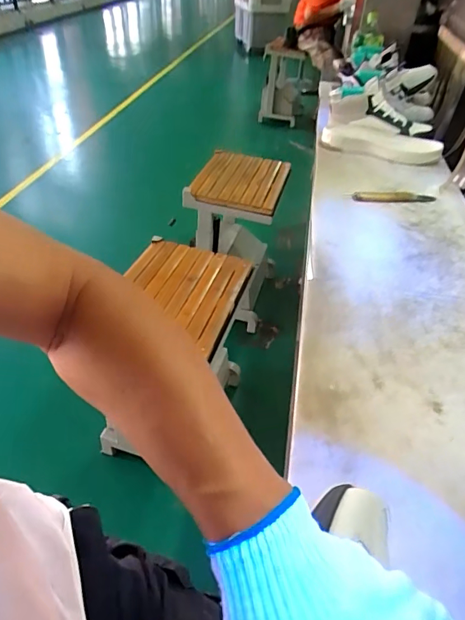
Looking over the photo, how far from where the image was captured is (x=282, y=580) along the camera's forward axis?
22.9cm

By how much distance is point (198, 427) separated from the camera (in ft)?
0.898

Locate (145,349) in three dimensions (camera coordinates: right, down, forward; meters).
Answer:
(-0.061, 0.028, 0.314)

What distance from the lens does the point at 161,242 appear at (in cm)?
120.6

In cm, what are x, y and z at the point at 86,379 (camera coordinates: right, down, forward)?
(-10.8, 5.1, 33.0)

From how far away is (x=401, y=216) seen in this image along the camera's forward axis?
854mm

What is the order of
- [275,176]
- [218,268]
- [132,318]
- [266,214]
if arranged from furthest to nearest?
[275,176], [266,214], [218,268], [132,318]

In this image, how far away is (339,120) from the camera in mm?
1127

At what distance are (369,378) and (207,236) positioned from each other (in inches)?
41.27

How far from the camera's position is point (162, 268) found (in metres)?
1.142

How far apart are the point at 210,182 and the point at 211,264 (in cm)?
50.8

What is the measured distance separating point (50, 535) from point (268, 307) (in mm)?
1413

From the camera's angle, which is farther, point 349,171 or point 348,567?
point 349,171

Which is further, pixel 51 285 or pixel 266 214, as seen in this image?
pixel 266 214

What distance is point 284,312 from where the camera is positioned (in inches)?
69.21

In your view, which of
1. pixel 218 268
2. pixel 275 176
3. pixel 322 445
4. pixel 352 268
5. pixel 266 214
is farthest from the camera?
pixel 275 176

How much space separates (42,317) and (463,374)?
0.488 m

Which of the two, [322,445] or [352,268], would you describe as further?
[352,268]

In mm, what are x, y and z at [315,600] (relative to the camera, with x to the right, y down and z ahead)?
(41, 144, 227)

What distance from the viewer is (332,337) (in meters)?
0.587

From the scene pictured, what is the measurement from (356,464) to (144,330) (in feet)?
0.876

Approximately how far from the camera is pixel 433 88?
1256 mm

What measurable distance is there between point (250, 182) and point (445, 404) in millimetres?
1135
